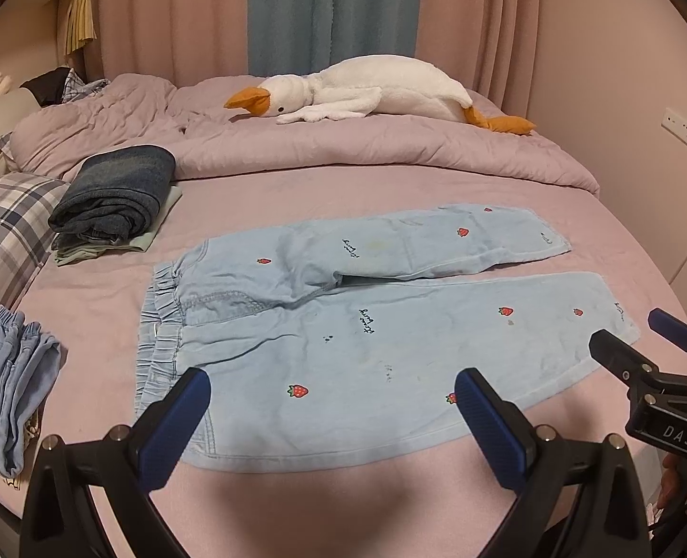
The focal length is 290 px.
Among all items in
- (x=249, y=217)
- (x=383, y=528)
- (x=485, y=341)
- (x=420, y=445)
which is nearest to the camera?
(x=383, y=528)

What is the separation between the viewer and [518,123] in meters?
0.654

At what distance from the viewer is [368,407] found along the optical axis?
230 mm

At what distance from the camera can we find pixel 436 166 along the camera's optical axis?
555 mm

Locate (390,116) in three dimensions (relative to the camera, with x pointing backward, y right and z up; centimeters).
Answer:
(-58.2, 10.8, 37.1)

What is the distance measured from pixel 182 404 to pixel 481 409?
0.105 m

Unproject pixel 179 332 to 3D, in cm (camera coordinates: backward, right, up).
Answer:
(-26.2, -17.0, -5.5)

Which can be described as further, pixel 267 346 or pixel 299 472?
pixel 267 346

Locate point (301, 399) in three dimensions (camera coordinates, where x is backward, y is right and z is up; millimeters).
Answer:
(-229, -35, -102)

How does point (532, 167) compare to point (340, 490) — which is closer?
point (340, 490)

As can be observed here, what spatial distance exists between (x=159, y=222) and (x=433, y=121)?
1.994 feet

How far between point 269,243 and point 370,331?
15.3cm

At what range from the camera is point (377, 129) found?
526mm

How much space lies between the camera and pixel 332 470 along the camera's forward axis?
192 millimetres

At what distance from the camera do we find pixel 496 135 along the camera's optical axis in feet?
1.979

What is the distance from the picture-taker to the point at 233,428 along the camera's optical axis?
0.206 meters

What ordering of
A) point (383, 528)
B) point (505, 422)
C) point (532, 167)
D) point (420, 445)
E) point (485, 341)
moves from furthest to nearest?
point (532, 167) > point (485, 341) > point (420, 445) > point (383, 528) > point (505, 422)

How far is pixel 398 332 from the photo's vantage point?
0.282 meters

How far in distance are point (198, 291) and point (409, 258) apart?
24.4 centimetres

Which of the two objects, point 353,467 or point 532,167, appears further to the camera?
point 532,167

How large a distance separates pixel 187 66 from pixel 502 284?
1205 millimetres

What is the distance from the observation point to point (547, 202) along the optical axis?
0.518 meters

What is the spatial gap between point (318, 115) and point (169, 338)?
0.521 meters
